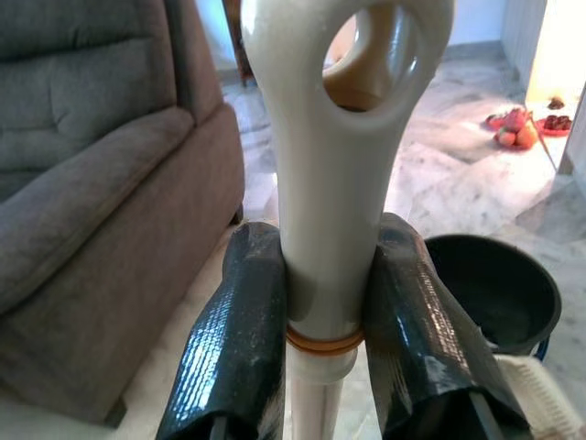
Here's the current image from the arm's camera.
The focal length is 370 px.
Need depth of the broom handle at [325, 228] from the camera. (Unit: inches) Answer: about 2.8in
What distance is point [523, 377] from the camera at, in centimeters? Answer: about 53.3cm
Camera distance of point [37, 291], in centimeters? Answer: about 64.4cm
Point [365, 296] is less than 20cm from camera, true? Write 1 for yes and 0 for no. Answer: 1
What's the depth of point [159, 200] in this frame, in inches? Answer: about 34.2in
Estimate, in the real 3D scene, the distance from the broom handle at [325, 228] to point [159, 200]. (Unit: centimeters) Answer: about 86.2cm
